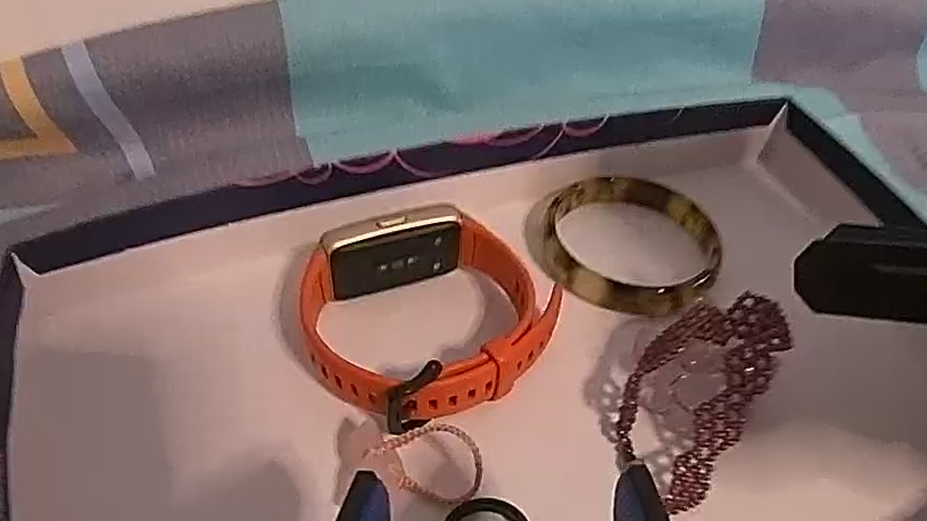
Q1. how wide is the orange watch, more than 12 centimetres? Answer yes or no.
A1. no

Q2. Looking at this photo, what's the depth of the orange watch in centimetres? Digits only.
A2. 20.3

